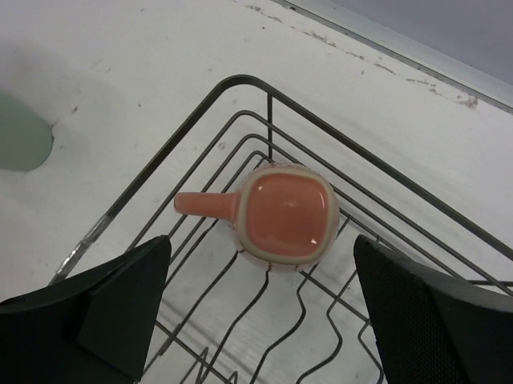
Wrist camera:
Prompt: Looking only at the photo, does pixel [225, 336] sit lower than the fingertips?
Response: yes

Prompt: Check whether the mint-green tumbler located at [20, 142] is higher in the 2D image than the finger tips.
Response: yes

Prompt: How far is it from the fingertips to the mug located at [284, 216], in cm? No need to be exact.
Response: roughly 2 cm

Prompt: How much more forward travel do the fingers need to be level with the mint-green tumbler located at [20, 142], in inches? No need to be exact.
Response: roughly 5 in

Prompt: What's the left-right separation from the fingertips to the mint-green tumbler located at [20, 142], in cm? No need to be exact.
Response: 22 cm left

